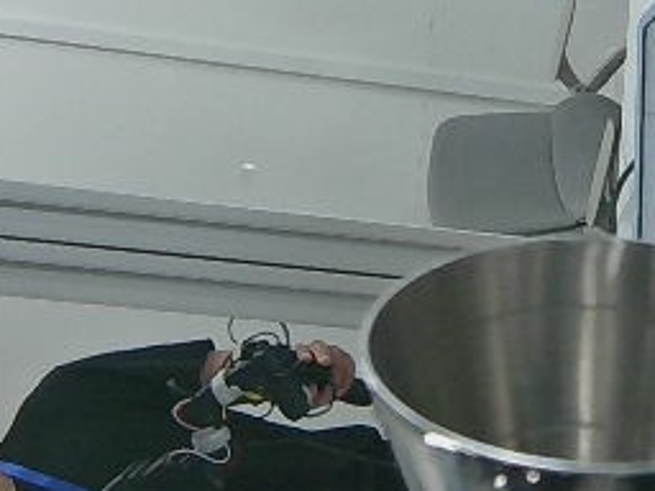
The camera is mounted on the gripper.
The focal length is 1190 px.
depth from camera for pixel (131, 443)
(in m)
In camera coordinates, pixel (131, 443) has a depth of 1.81 m.
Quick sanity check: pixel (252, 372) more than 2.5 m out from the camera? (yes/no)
no
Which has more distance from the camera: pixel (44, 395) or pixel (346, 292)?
When pixel (346, 292) and pixel (44, 395) are compared by camera distance, the farther is pixel (44, 395).
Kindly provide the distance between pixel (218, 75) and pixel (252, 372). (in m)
The actual distance between pixel (218, 75) and pixel (252, 372) is close to 1.41 m.
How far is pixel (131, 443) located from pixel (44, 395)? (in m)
From pixel (131, 443) to pixel (44, 395) it is 0.16 m.
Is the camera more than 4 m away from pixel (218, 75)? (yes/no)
no
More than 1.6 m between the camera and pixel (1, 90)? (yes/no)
yes
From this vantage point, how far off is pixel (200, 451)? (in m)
The scene depth at pixel (200, 451) is 1.32 m.
